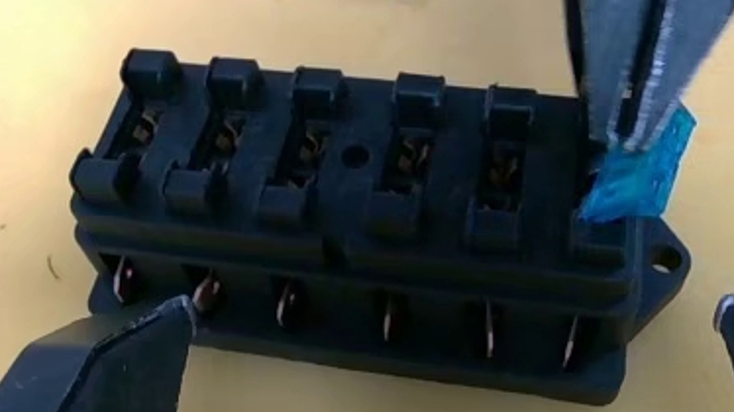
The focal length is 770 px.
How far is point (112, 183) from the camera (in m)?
0.126
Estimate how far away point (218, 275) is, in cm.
13.6
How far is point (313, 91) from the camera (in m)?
0.134
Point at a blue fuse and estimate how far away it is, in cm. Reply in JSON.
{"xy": [640, 167], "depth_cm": 10.8}
